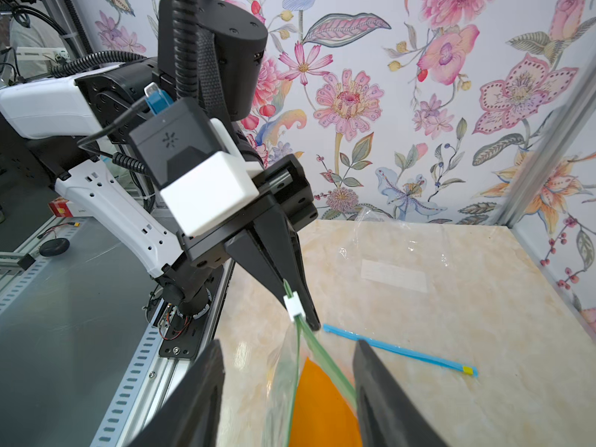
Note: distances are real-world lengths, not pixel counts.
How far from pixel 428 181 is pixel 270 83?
0.460m

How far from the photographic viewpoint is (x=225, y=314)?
52.8cm

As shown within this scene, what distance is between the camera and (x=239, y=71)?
6.65 inches

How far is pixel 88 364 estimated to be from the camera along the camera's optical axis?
466mm

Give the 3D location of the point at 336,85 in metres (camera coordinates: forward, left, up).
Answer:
(0.543, -0.084, 0.282)

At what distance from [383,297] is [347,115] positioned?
0.388 metres

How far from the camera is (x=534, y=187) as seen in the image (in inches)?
24.57

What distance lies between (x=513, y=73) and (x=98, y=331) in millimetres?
961

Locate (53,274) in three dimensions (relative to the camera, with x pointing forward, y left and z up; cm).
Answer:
(60.7, 60.1, -11.7)

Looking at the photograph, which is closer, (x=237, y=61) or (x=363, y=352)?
(x=363, y=352)

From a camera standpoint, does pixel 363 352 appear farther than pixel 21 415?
No

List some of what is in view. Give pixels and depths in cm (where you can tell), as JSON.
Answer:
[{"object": "white slider", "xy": [293, 306], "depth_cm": 15.7}, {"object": "blue strip", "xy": [400, 351], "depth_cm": 46.5}, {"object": "orange mango", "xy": [323, 403]}]

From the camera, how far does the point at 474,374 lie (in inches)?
17.31

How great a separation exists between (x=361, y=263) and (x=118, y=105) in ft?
1.739

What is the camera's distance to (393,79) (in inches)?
20.75

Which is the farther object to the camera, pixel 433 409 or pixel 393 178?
pixel 393 178

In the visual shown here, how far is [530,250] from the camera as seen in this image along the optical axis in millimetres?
639

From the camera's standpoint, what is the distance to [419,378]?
43.9 cm
